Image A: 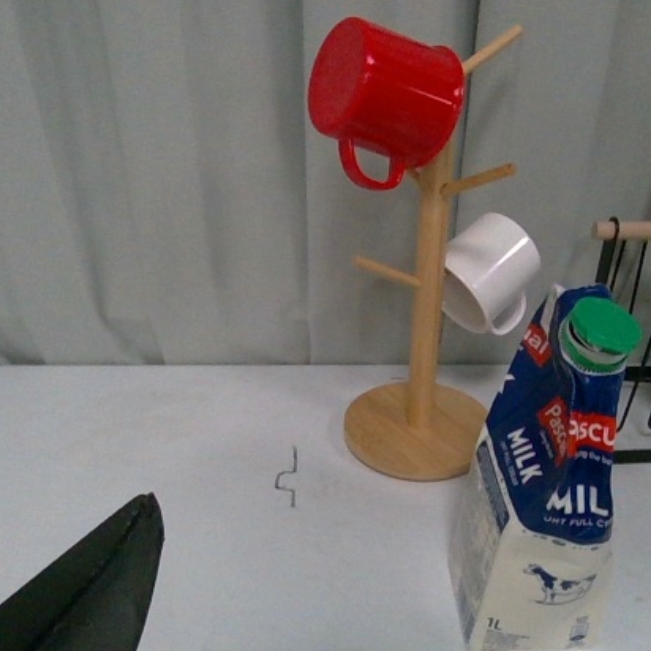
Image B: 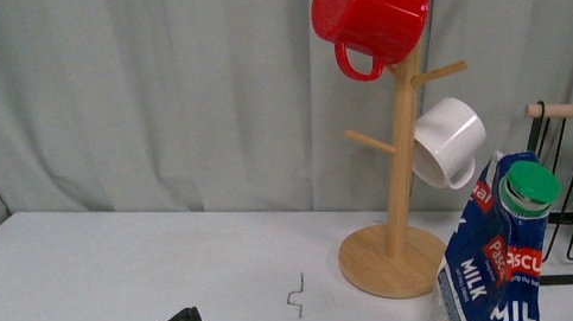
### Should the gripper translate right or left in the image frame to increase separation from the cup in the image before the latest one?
Left.

